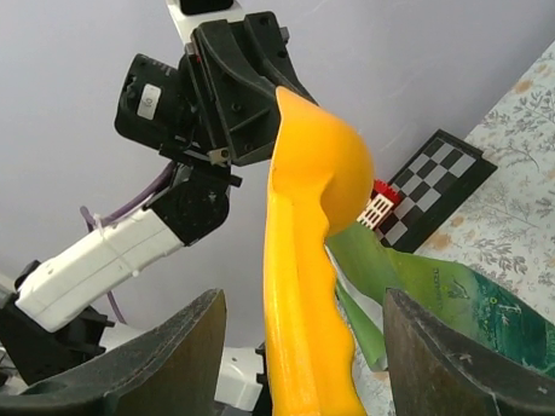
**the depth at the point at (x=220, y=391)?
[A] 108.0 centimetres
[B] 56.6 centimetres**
B

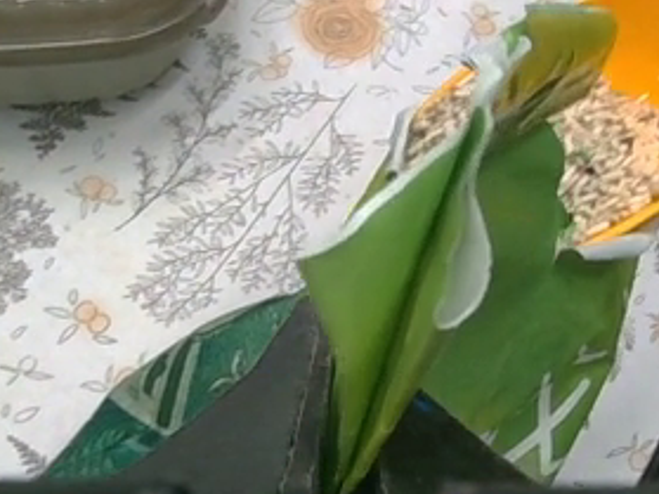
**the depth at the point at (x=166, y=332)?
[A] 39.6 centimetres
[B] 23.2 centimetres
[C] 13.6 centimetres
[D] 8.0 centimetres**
A

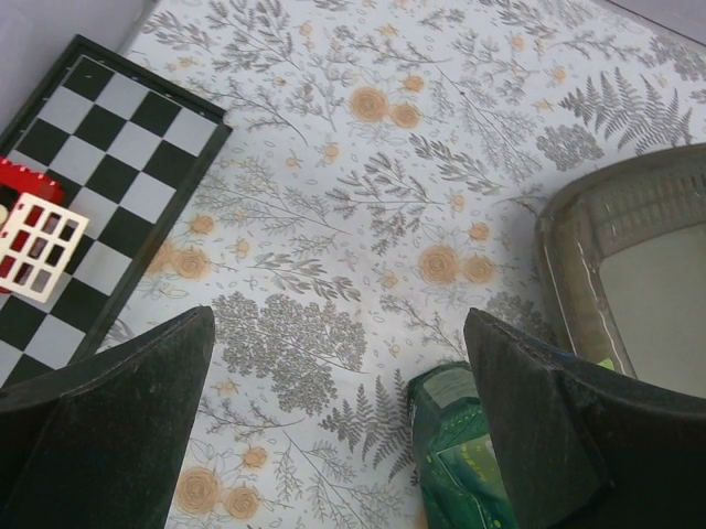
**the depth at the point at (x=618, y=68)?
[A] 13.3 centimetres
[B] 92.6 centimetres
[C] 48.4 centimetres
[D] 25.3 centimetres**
C

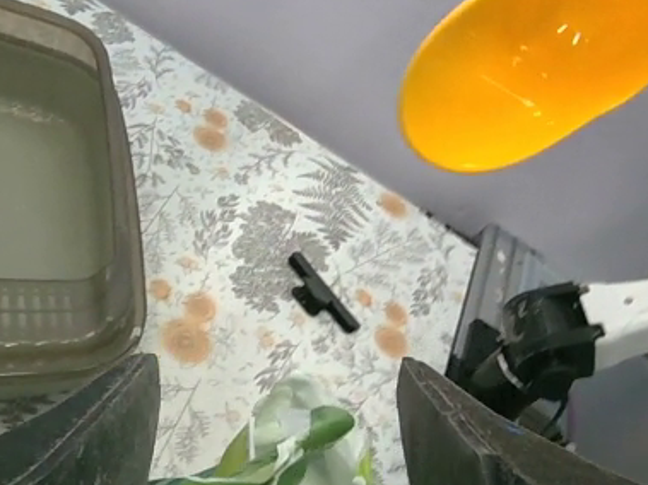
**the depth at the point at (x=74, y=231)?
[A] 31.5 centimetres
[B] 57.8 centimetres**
B

